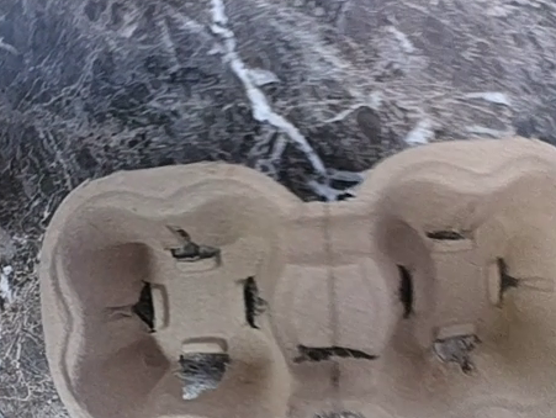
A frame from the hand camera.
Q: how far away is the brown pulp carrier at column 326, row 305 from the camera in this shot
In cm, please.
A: 13.0 centimeters
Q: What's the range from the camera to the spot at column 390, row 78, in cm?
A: 18.1 centimeters
